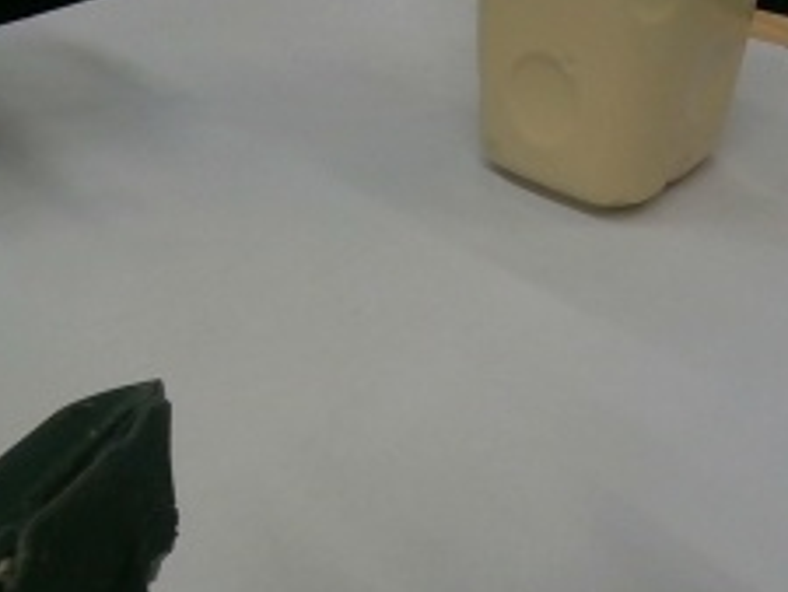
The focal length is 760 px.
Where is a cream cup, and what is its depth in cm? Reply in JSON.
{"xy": [614, 71], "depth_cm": 25.1}
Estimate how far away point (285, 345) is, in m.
0.253
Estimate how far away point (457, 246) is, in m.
0.287
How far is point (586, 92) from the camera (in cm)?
26.2
